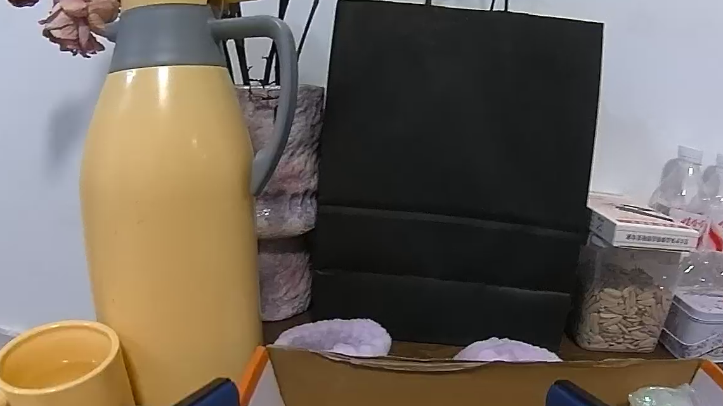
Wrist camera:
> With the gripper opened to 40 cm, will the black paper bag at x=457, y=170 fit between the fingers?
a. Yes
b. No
a
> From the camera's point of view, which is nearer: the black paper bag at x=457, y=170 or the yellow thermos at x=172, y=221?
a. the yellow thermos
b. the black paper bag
a
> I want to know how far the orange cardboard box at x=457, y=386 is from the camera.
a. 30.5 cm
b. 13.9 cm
a
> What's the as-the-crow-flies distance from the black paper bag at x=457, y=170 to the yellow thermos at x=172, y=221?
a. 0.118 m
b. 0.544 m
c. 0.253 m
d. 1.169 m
c
